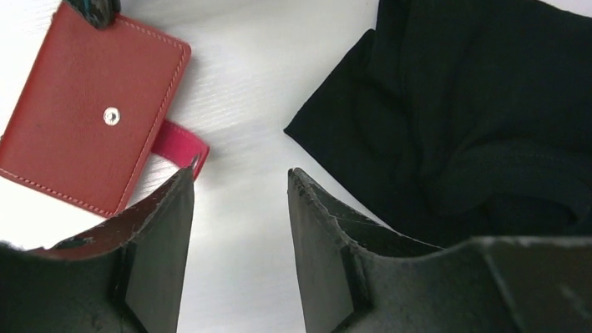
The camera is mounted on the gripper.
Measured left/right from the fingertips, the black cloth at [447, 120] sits 11 centimetres right.
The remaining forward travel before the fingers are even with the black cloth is 4 centimetres.
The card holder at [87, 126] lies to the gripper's left.
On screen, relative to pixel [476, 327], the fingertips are higher.
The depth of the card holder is 19 centimetres.
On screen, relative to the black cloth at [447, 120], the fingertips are lower.
